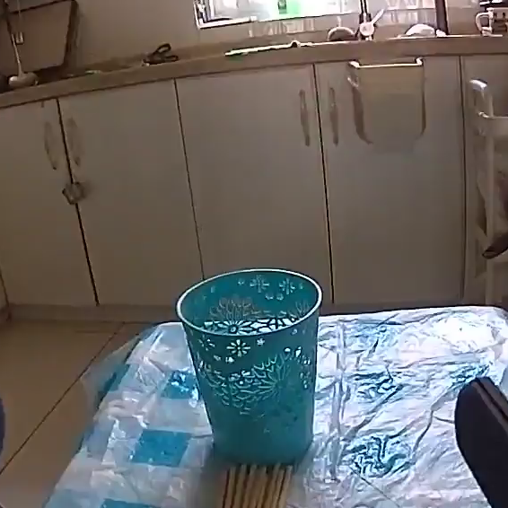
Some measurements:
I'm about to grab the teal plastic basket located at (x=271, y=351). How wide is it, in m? Probably around 0.108 meters.
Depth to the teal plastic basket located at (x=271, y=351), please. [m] Looks like 0.442 meters.
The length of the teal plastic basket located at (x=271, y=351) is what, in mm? close to 193 millimeters
